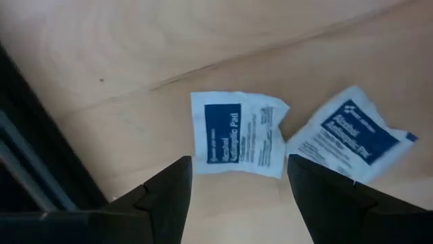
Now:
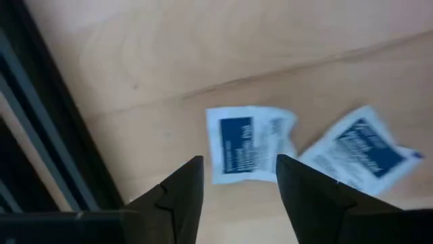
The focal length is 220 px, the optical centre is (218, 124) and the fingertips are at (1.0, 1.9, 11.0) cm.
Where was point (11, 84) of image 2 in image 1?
out of view
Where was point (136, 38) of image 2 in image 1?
[94, 25]
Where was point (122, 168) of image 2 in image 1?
[102, 166]
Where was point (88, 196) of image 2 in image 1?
[65, 198]
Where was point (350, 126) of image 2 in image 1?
[338, 109]
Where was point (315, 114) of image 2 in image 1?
[300, 97]
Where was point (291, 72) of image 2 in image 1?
[271, 52]
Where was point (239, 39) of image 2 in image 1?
[211, 18]
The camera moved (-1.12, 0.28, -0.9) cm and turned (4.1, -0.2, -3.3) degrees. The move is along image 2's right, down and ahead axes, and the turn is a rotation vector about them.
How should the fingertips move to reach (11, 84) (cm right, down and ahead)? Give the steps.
Match in image 1: out of view, so can't triangulate
Estimated depth ≈ 11.2 cm
Right of the camera ≈ -10.7 cm
Down from the camera ≈ -2.1 cm
From the fingertips = (right, down, depth) − fingertips = (-10.7, -2.1, 11.2) − (1.0, 1.9, 11.0) = (-11.7, -4.0, 0.2) cm
Would the fingertips close on that exact spot? no
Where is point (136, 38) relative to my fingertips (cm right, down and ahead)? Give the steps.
Match in image 1: (94, 25)
Lens distortion: small
Corrected for the turn = (94, 25) rotated by (-4.1, 0.2, 3.3) degrees = (104, 37)
Disparity in x = 104 − 136 = -32 px
Pixels from centre = 104 − 218 = -114 px
Depth = (focal length × move right − pixels from centre × move ahead) ÷ disparity = (220 × (-1.12) − (-114) × (-0.9)) ÷ (-32) = (-246.4 − 102.6) ÷ (-32) = -349 ÷ (-32) = 10.9 cm
Right of the camera = (x − centre x) × depth ÷ focal length = (136 − 218) × 10.9 ÷ 220 = -4.1 cm
Down from the camera = (y − centre y) × depth ÷ focal length = (38 − 124) × 10.9 ÷ 220 = -4.3 cm
From the fingertips = (right, down, depth) − fingertips = (-4.1, -4.3, 10.9) − (1.0, 1.9, 11.0) = (-5.1, -6.2, -0.1) cm
Would the fingertips close on that exact spot? no
